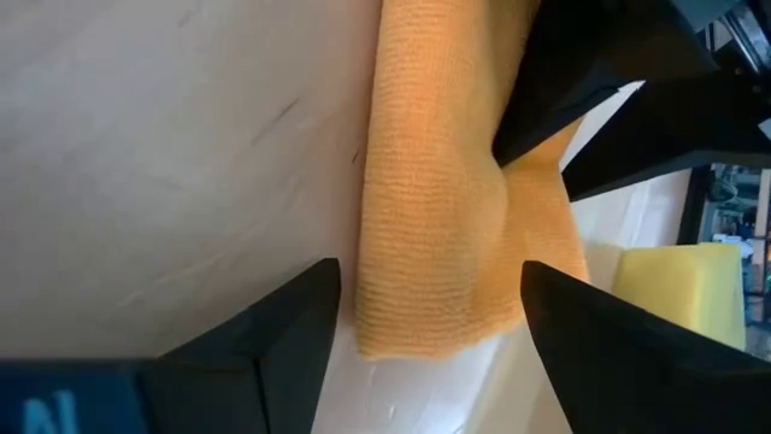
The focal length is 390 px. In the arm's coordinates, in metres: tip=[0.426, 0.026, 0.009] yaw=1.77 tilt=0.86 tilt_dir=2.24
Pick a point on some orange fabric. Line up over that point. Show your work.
Orange fabric: at (433, 217)
Where the gripper would land: (410, 281)
Offset right in the picture: about 0.006 m
Offset up in the picture: about 0.018 m
Picture right, in the arm's axes = (cos(yaw), sin(yaw)) = (cos(1.77), sin(1.77)) = (-0.198, 0.980)
Picture up, in the arm's axes = (-sin(yaw), cos(yaw)) = (-0.980, -0.198)
Move = offset right * picture right + offset up * picture up = 0.006 * (-0.198, 0.980) + 0.018 * (-0.980, -0.198) = (-0.019, 0.002) m
Goal = tip + move = (0.426, 0.026) + (-0.019, 0.002) = (0.407, 0.028) m
Length of the move = sqrt((-0.019)^2 + 0.002^2) = 0.019 m
Lined up before moving (within 0.02 m)? 0.019 < 0.02, so yes
